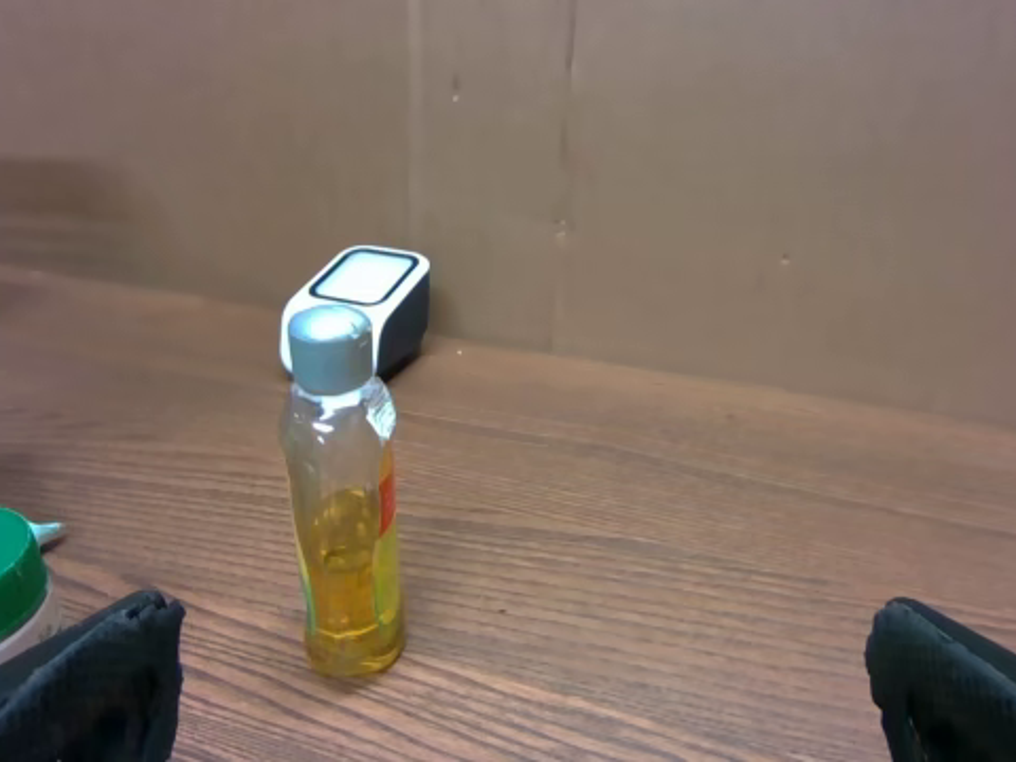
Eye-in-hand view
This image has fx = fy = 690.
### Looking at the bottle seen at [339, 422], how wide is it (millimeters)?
39

